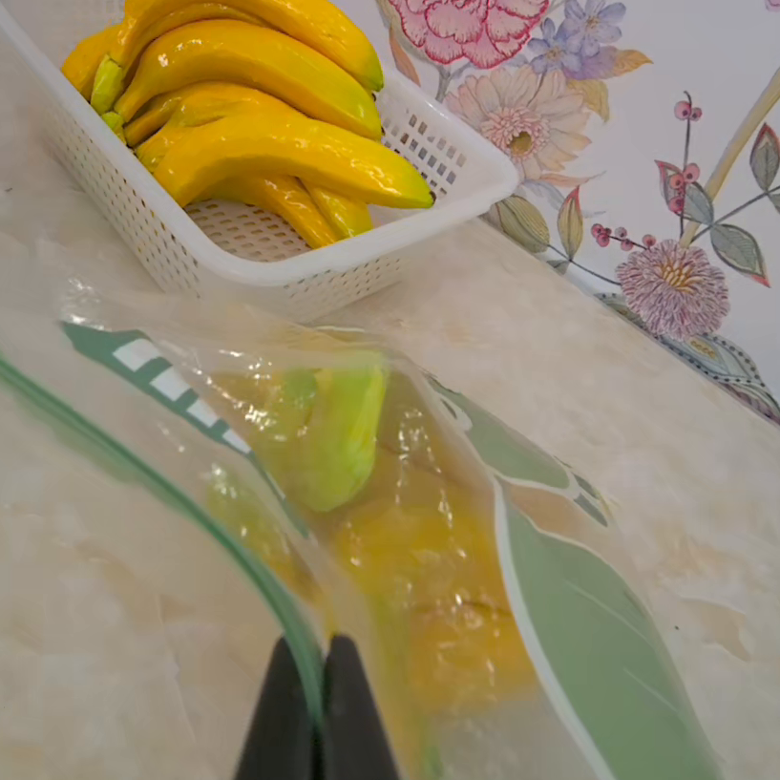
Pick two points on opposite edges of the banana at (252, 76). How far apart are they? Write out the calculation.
True size ≈ 16.6 cm
Opposite edges: (137, 69), (359, 83)
Apparent size = √((359 - 137)² + (83 - 69)²) = 222 px
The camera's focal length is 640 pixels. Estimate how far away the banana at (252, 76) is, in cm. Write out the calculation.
Distance from the camera = focal length × true size / apparent size = 640 × 16.6 / 222 = 47.9 cm
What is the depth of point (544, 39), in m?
0.544
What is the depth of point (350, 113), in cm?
42.8
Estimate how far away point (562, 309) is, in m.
0.542
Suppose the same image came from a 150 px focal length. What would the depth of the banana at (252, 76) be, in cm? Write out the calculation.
Distance from the camera = focal length × true size / apparent size = 150 × 16.6 / 222 = 11.2 cm
